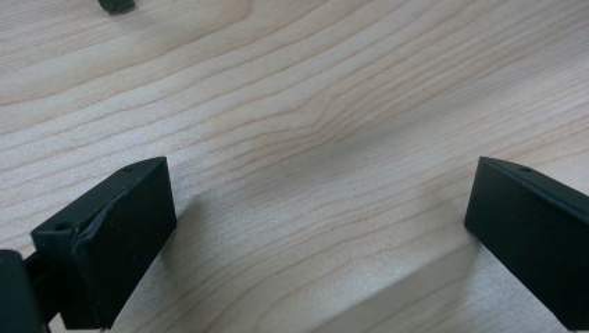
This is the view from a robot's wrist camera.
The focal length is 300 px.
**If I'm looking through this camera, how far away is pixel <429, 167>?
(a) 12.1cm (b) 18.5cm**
(a)

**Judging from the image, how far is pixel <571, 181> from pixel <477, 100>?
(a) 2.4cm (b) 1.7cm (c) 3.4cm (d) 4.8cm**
(d)

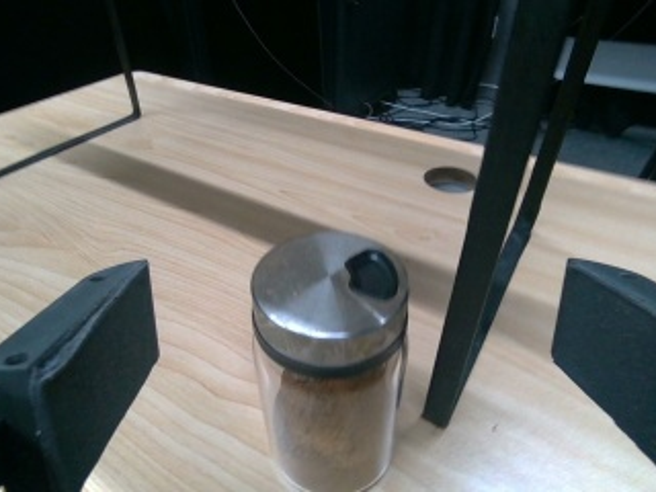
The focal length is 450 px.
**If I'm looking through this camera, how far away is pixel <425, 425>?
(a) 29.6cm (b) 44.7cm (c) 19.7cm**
(c)

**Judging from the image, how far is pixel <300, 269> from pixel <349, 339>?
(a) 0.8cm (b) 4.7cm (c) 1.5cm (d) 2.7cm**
(d)

